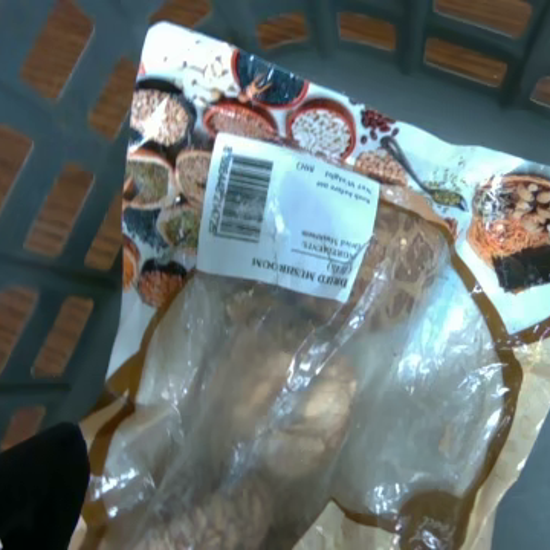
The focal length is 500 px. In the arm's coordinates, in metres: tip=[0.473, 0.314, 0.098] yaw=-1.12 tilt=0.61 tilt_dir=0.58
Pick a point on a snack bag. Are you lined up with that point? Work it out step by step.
Snack bag: at (257, 427)
Spot straight below the gripper: (355, 417)
Error right in the image ≈ -0.028 m
Error up in the image ≈ -0.002 m
Image right, in the arm's axes = (cos(yaw), sin(yaw)) = (cos(-1.12), sin(-1.12)) = (0.436, -0.900)
Image up, in the arm's axes = (-sin(yaw), cos(yaw)) = (0.900, 0.436)
Move = error right * image right + error up * image up = -0.028 * (0.436, -0.900) + (-0.002) * (0.900, 0.436) = (-0.014, 0.024) m
Target = tip + move = (0.473, 0.314) + (-0.014, 0.024) = (0.459, 0.338) m
Distance to move = sqrt((-0.014)^2 + 0.024^2) = 0.028 m
Lined up (within 0.02 m)? 0.028 >= 0.02, so no
